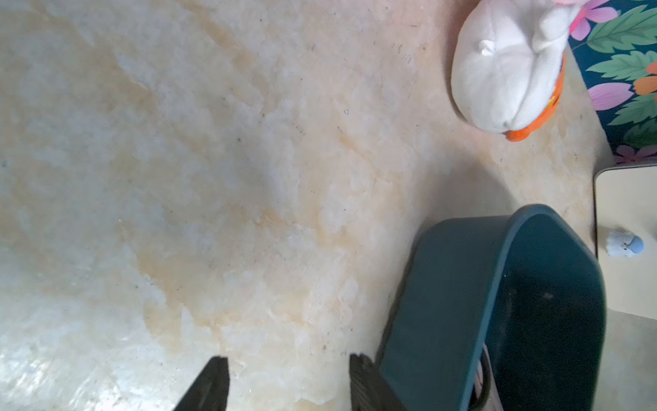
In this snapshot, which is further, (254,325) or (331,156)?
(331,156)

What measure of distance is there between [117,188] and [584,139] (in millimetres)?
506

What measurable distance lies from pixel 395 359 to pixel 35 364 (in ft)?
0.613

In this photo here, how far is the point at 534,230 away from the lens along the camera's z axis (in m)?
0.211

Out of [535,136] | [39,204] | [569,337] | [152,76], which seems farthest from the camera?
[535,136]

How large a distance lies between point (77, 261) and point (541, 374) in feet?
1.092

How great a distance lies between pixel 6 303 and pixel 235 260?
3.62 inches

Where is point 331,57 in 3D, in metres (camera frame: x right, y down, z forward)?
(0.000, -0.088, 0.179)

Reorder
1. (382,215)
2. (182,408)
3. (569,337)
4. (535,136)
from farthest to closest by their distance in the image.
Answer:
(535,136), (569,337), (382,215), (182,408)

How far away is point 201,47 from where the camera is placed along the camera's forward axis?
5.32 inches

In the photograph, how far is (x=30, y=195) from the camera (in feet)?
0.318

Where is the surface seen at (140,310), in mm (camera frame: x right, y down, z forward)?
(-88, 46, 118)

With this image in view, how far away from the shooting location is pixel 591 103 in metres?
0.405

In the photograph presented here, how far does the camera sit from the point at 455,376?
0.148 meters

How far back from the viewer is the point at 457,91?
0.228 meters

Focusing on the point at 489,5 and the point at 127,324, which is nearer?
the point at 127,324

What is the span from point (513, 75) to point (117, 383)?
27.6cm

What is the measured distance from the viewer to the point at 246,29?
148 millimetres

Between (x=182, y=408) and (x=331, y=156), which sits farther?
(x=331, y=156)

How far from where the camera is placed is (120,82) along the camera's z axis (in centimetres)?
11.5

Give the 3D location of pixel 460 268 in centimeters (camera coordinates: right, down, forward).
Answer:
(7.7, 3.5, 17.5)

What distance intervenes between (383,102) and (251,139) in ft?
0.337

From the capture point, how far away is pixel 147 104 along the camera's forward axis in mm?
121
